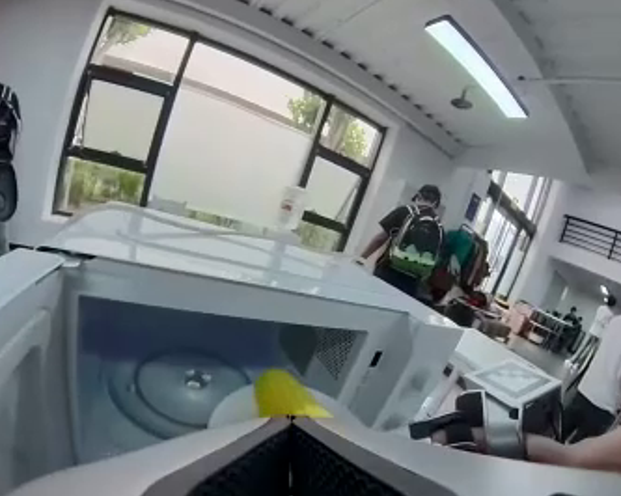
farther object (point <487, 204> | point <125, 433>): point <487, 204>
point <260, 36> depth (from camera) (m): 2.581
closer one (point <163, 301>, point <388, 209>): point <163, 301>
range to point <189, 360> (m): 0.399
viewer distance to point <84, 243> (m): 0.168
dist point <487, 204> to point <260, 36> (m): 4.648
